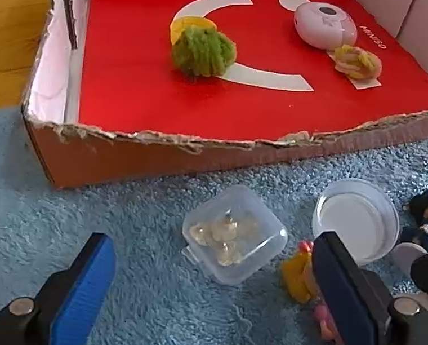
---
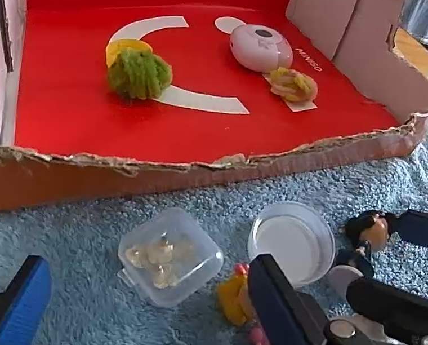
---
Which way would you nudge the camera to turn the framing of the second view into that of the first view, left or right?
left
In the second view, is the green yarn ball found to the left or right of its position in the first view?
left
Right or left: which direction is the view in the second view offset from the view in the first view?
right
